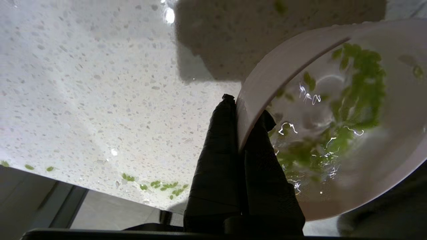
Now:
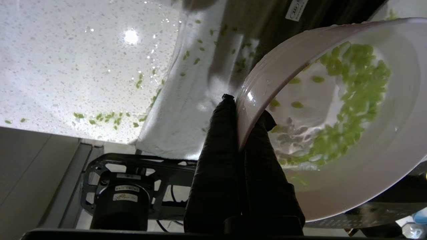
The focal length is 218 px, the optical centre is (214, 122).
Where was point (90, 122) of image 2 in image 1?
[141, 186]
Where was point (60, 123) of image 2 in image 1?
[100, 180]
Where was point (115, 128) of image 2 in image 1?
[171, 197]
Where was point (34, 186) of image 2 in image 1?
hidden
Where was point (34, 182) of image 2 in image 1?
hidden
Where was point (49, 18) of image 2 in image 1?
[133, 53]
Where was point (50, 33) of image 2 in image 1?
[126, 74]
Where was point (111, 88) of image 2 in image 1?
[187, 157]
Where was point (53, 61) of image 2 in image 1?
[117, 112]
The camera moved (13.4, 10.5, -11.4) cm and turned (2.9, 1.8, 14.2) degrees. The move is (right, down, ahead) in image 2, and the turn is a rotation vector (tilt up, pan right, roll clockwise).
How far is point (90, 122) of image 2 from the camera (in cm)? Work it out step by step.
Same point in image 1: (141, 186)
Lens distortion: small
With the camera's turn undone = (141, 186) rotated by (-2.9, -1.8, -14.2) degrees = (152, 216)
Shift in y = 216 - 122 = 94 px
Pixels from centre = 216 - 122 = 94 px
Depth = (focal length × move down - pixels from centre × move ahead) / shift = (218 × 10.5 - 94 × (-11.4)) / 94 = (2289 - (-1071.6)) / 94 = 3360.6 / 94 = 35.8 cm
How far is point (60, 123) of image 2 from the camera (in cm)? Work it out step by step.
Same point in image 1: (100, 180)
Lens distortion: small
With the camera's turn undone = (100, 180) rotated by (-2.9, -1.8, -14.2) degrees = (109, 221)
Shift in y = 221 - 123 = 98 px
Pixels from centre = 221 - 122 = 99 px
Depth = (focal length × move down - pixels from centre × move ahead) / shift = (218 × 10.5 - 99 × (-11.4)) / 98 = (2289 - (-1128.6)) / 98 = 3417.6 / 98 = 34.9 cm
